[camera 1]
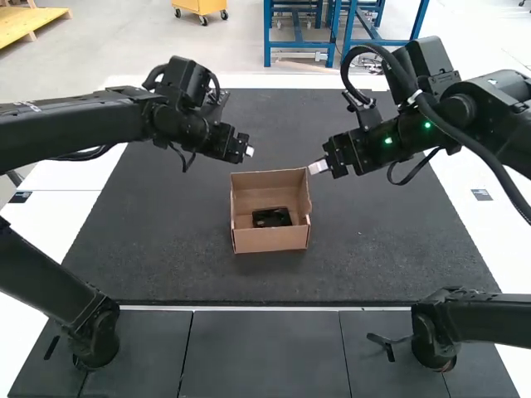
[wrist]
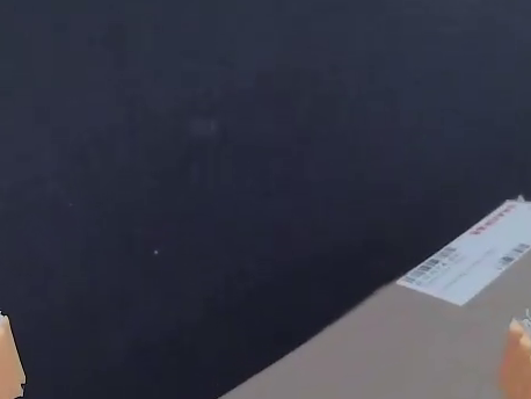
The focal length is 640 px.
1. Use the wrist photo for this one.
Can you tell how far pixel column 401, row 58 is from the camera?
16.1 inches
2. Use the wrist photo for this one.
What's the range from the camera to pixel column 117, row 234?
13.5 inches
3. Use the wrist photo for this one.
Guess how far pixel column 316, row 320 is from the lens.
13.1 inches
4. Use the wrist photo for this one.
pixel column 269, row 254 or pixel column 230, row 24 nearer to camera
pixel column 269, row 254
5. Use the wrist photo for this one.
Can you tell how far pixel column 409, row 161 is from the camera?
14.9 inches
